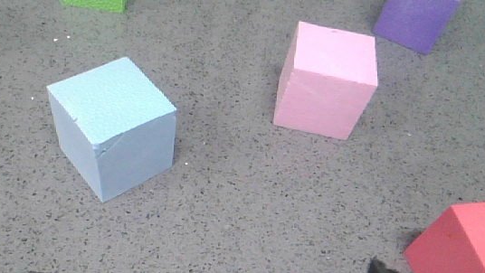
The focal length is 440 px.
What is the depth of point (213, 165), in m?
0.338
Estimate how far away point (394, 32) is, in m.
0.450
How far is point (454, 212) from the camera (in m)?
0.263
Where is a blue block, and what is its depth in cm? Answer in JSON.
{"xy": [114, 117], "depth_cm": 27.2}
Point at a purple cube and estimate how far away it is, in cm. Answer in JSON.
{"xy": [413, 23], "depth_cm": 43.5}
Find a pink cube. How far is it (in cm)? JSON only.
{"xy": [328, 81], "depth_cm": 32.5}
